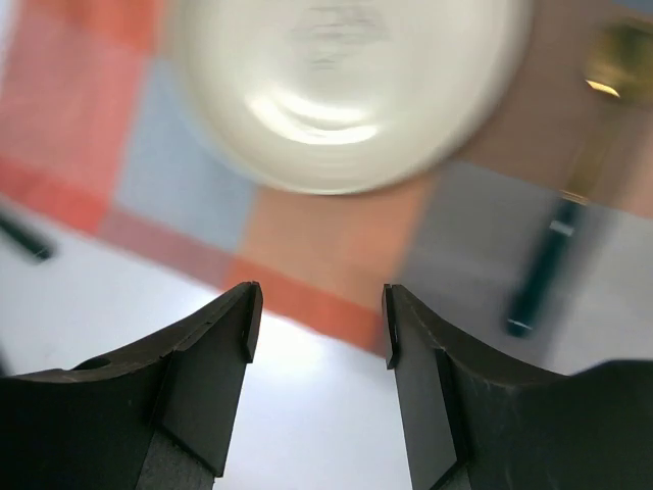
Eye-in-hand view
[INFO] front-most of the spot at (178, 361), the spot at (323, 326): The spot at (178, 361).
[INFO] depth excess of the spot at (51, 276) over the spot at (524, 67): 8 cm.
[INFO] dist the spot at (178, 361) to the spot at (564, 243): 22 cm.
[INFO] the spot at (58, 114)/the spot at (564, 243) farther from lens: The spot at (58, 114).
